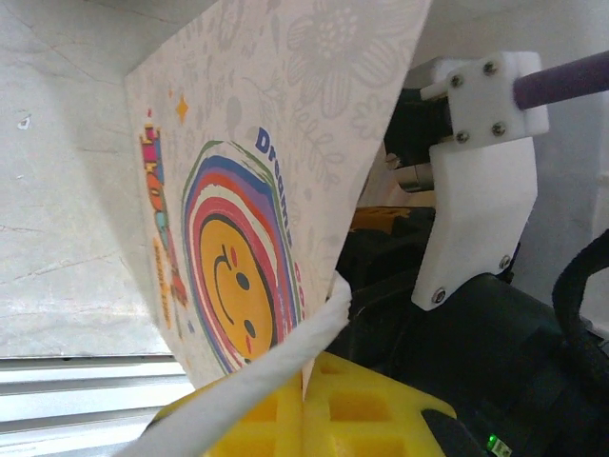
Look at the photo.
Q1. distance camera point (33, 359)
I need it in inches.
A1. ~10.7 in

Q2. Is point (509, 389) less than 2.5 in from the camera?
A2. no

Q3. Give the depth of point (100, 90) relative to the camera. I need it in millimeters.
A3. ~263 mm

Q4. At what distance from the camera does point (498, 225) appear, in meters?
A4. ~0.122 m

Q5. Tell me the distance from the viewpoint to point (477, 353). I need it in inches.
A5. ~4.4 in

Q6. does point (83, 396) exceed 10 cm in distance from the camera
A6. yes

